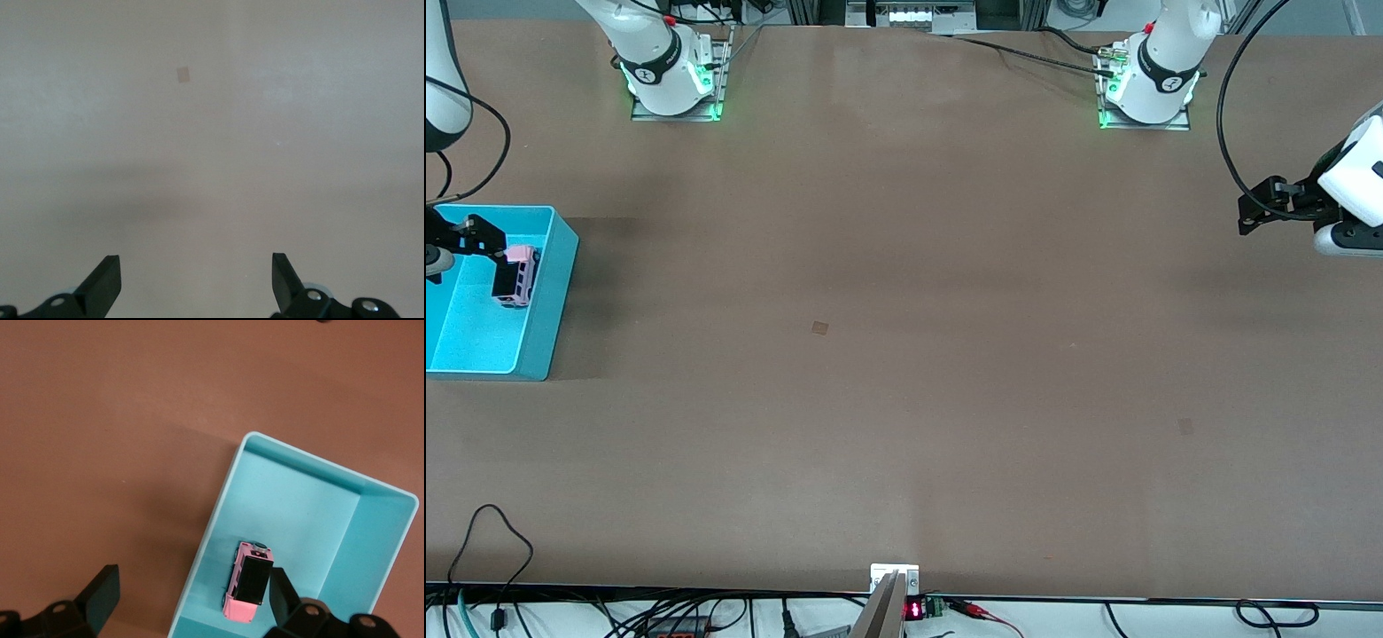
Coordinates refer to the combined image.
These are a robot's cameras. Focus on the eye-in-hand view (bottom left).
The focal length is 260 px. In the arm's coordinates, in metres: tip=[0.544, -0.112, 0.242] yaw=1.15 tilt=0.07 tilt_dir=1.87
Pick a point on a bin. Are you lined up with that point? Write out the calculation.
Bin: at (218, 506)
Spot straight below the gripper: (196, 507)
Gap right in the image ≈ 0.025 m
Gap up in the image ≈ 0.019 m
Image right, in the arm's axes = (cos(yaw), sin(yaw)) = (cos(1.15), sin(1.15)) = (0.408, 0.913)
Image up, in the arm's axes = (-sin(yaw), cos(yaw)) = (-0.913, 0.408)
Move = gap right · image right + gap up · image up = 0.025 · (0.408, 0.913) + 0.019 · (-0.913, 0.408) = (-0.007, 0.031) m
Goal = tip + move = (0.544, -0.112) + (-0.007, 0.031) = (0.537, -0.081) m
Length of the move = √((-0.007)² + 0.031²) = 0.032 m
Lined up (within 0.02 m)? 0.032 ≥ 0.02, so no
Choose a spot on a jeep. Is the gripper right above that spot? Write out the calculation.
Jeep: at (249, 590)
Spot straight below the gripper: (196, 507)
Gap right in the image ≈ 0.073 m
Gap up in the image ≈ -0.113 m
Image right, in the arm's axes = (cos(yaw), sin(yaw)) = (cos(1.15), sin(1.15)) = (0.408, 0.913)
Image up, in the arm's axes = (-sin(yaw), cos(yaw)) = (-0.913, 0.408)
Move = gap right · image right + gap up · image up = 0.073 · (0.408, 0.913) + (-0.113) · (-0.913, 0.408) = (0.133, 0.021) m
Goal = tip + move = (0.544, -0.112) + (0.133, 0.021) = (0.677, -0.091) m
Length of the move = √(0.133² + 0.021²) = 0.135 m
Lined up (within 0.02 m)? 0.135 ≥ 0.02, so no
